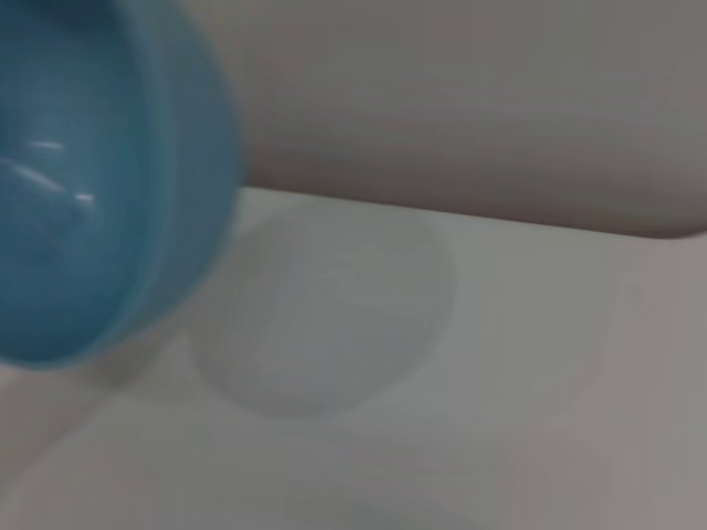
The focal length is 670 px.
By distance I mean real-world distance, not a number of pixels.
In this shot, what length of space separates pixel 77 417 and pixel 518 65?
0.314 meters

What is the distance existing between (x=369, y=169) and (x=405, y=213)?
0.052 meters

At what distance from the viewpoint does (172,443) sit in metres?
0.362

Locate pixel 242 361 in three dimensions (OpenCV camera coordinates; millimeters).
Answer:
(-70, 56, 393)

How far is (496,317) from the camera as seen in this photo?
0.382 m

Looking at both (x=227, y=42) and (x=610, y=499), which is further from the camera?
(x=227, y=42)

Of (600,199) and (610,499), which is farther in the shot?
(600,199)

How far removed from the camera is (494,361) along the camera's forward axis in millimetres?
365

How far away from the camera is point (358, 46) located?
1.257 ft

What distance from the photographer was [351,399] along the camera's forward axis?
1.194 feet

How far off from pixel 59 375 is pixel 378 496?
0.213 m

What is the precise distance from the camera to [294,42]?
0.396m

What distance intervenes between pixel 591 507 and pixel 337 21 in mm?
279

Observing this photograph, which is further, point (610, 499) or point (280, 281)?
point (280, 281)

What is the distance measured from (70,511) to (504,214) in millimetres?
323

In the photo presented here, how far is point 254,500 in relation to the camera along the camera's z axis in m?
0.332

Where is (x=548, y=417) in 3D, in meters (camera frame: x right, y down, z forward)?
(0.094, 0.076, 0.338)

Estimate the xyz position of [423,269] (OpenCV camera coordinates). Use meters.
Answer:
(0.039, 0.002, 0.414)

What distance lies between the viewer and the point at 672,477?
0.309 meters

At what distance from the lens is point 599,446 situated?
32.4cm

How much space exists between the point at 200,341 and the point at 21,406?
10.9cm
